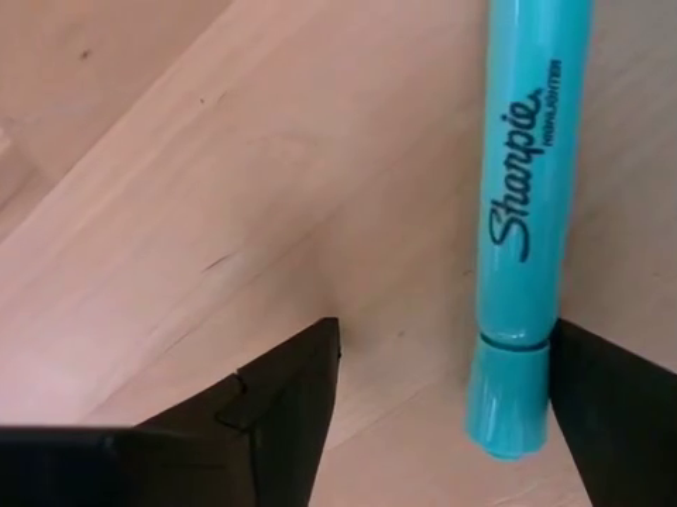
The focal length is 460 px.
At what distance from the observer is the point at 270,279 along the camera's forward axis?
0.356ft

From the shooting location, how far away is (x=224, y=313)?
0.369 ft

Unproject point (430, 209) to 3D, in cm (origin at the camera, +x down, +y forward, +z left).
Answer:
(-1.0, 9.9, -2.0)

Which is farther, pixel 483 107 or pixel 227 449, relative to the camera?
pixel 483 107

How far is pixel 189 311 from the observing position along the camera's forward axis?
11.4cm

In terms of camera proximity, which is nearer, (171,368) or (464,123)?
(464,123)

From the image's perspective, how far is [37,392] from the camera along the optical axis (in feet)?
0.41

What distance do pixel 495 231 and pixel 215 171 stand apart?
2.45 inches

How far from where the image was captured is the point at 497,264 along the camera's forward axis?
0.285 ft

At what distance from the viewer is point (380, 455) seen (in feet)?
0.38

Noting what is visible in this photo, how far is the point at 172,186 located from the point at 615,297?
103 mm

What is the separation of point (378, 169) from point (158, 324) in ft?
0.21

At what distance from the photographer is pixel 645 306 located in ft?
0.31

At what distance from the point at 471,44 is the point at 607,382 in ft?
0.22

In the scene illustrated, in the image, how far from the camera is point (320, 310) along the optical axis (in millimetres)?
108

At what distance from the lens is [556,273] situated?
86mm

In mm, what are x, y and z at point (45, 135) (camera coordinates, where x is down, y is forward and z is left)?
(-27, 109, 65)

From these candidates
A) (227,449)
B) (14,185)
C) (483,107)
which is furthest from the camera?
(14,185)

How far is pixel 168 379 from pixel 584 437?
0.10 metres

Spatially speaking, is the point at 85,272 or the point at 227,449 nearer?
the point at 227,449

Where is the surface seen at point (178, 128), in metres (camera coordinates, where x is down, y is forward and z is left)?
(-0.027, 0.104, 0.035)

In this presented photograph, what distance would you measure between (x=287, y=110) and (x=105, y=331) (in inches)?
2.81

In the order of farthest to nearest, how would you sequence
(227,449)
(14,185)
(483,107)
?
(14,185) > (483,107) > (227,449)
